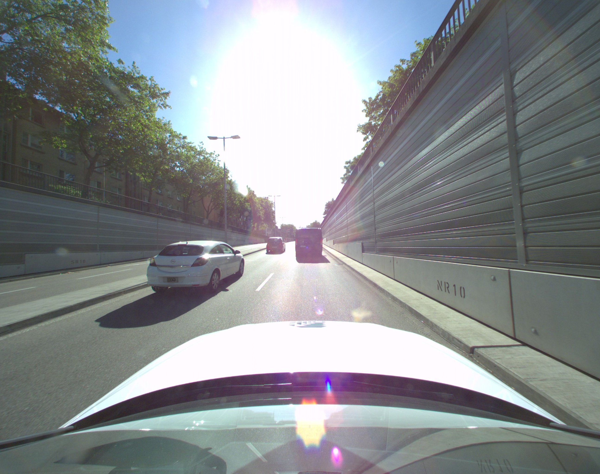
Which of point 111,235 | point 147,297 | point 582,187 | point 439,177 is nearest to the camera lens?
point 582,187

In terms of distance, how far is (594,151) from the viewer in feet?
6.86

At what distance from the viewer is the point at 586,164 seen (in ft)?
7.10

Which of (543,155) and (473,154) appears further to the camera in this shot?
(473,154)

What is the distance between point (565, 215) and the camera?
7.66 ft

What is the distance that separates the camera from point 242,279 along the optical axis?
8.08 m

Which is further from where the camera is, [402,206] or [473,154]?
[402,206]

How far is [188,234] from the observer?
26.8 metres

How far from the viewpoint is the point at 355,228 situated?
40.4ft

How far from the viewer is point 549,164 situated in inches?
97.3

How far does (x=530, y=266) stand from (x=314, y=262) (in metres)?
10.7

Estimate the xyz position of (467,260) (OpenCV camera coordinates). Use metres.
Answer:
(2.78, 0.42, 3.84)

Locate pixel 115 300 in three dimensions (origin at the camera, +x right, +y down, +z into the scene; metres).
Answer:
(-4.62, 1.57, 5.48)

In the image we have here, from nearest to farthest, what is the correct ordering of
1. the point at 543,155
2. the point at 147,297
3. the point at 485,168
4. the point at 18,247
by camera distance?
the point at 543,155
the point at 485,168
the point at 147,297
the point at 18,247

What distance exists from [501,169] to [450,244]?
5.15 feet

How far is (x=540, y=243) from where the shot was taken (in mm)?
2587

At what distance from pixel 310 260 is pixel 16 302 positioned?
11.9 m

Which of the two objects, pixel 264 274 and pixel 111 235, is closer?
pixel 264 274

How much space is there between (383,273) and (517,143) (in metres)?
5.63

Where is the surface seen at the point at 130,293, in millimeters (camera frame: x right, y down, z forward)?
(-4778, 1577, 6164)

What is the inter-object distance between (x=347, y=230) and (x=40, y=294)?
44.9ft

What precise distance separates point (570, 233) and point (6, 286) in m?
16.4

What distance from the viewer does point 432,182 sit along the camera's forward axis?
4765 millimetres
